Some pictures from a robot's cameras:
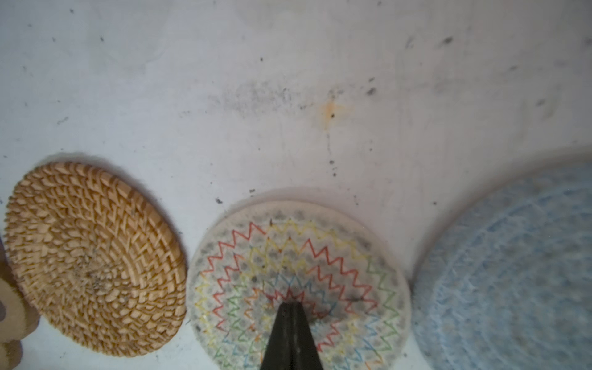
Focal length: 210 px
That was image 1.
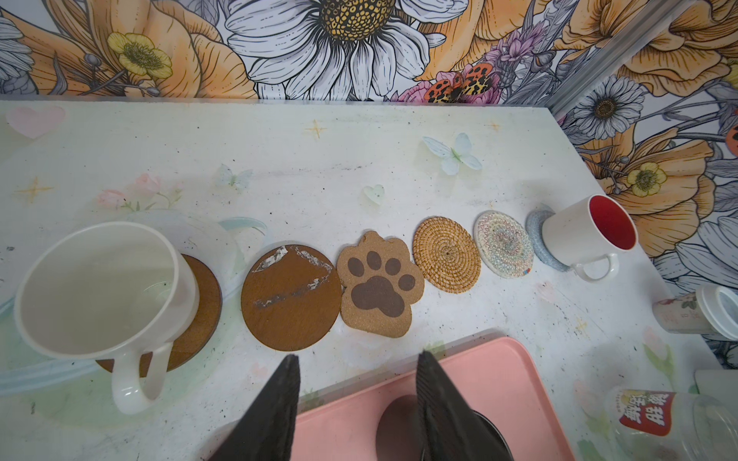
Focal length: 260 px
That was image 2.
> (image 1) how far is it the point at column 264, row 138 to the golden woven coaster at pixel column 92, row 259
That's roughly 10.9 cm.
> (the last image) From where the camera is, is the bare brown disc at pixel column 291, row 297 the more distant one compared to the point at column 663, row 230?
No
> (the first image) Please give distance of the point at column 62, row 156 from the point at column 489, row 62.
My estimate is 18.4 cm.
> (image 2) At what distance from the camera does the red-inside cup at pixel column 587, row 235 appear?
Its depth is about 36.1 cm.
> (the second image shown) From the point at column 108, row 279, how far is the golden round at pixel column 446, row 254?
Somewhere around 36.6 cm.
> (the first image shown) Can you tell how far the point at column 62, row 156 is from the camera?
10.2 cm or so.
